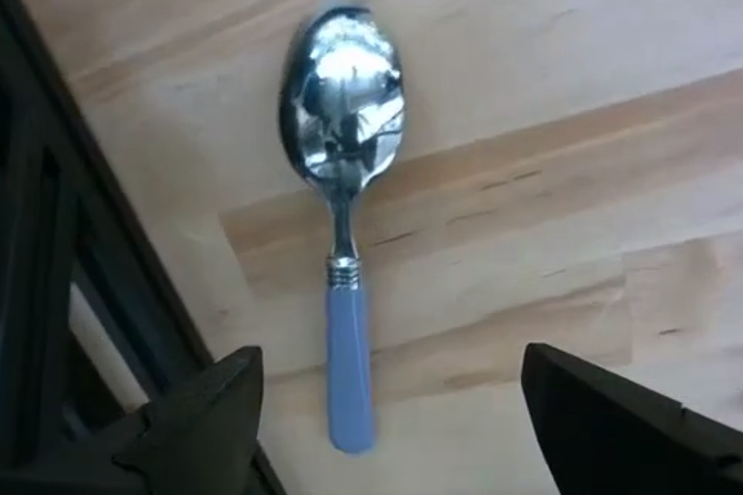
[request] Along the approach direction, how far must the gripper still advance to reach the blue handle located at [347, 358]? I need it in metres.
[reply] 0.067
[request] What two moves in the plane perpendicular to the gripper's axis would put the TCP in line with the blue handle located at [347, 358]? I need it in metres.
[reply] left 0.011 / down 0.036
